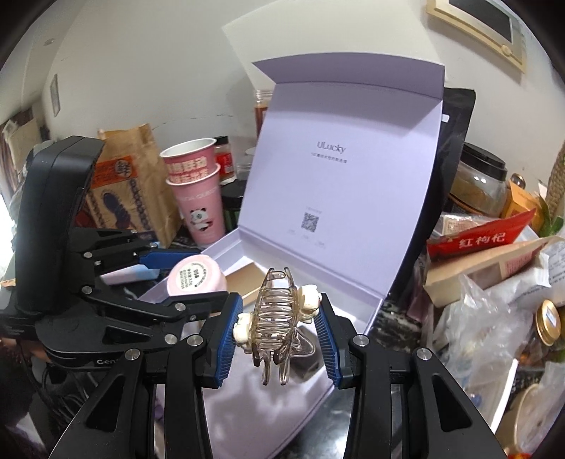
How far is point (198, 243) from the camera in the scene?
36.9cm

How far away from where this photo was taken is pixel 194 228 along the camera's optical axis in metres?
0.342

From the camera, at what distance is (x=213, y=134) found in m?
0.527

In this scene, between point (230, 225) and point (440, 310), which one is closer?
point (440, 310)

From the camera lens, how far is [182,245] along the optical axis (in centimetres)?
38.7

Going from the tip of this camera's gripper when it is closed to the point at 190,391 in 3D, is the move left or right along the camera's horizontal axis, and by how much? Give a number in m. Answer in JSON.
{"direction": "left", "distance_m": 0.027}

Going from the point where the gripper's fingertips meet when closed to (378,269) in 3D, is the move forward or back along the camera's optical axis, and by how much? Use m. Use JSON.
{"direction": "forward", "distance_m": 0.079}

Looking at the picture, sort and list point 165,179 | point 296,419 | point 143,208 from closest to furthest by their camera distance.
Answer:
point 296,419, point 143,208, point 165,179

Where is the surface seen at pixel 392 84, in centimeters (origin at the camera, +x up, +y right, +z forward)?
(16.7, 12.2, 16.2)

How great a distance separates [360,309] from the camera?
0.779ft

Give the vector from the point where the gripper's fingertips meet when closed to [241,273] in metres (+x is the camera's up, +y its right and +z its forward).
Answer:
(-0.005, -0.048, 0.141)

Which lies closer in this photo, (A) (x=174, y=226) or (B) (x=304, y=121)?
(B) (x=304, y=121)

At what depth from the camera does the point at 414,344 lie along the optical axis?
8.36 inches

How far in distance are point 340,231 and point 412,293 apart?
0.450 ft

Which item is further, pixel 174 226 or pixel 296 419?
pixel 174 226

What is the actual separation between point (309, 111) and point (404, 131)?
0.118 m

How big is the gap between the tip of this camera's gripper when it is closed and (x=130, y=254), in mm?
127

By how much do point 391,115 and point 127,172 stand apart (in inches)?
14.49

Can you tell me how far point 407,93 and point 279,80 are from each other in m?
0.173

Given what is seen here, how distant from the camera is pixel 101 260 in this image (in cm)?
12.6

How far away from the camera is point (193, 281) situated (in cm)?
16.1

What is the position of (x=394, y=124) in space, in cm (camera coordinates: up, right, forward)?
(12.1, 12.0, 17.8)

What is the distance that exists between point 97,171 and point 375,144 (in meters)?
0.413

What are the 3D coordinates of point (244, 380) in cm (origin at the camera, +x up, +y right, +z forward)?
(-15.0, -3.6, 19.9)

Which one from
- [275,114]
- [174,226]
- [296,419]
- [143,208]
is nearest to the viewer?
[296,419]

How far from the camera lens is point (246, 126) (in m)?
0.478

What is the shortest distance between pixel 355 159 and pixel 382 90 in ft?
0.302
